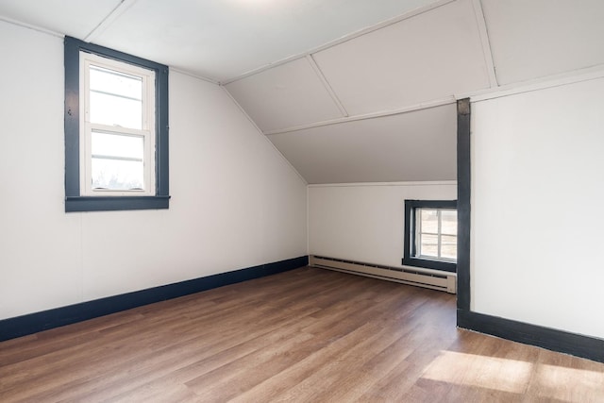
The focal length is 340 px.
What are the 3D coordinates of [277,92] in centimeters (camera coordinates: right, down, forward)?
(-24, -109, 339)

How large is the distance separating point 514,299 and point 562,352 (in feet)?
1.24

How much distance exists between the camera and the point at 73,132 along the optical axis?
2621 millimetres

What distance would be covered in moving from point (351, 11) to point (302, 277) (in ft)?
9.42

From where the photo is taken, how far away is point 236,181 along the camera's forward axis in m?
3.81

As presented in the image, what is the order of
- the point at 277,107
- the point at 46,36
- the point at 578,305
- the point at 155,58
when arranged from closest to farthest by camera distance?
1. the point at 578,305
2. the point at 46,36
3. the point at 155,58
4. the point at 277,107

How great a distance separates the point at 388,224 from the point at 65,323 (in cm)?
316

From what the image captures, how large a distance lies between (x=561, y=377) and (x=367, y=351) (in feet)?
3.42

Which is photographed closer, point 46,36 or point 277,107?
point 46,36

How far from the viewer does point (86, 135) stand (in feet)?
8.86

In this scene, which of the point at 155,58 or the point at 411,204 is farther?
the point at 411,204

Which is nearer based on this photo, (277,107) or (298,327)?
(298,327)

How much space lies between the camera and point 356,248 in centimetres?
423

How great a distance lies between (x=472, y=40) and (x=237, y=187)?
2.59m

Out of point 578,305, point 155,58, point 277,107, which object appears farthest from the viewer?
point 277,107

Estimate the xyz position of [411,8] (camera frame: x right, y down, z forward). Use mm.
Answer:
(697, -1232, 2180)

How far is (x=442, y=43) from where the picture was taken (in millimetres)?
2342

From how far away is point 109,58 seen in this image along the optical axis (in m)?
2.81

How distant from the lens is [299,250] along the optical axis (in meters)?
4.64

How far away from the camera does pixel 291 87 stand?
10.7 ft

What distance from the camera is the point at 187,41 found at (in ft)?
8.61

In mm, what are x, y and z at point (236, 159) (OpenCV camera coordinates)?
(-733, -464, 3809)

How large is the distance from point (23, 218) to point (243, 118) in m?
2.23
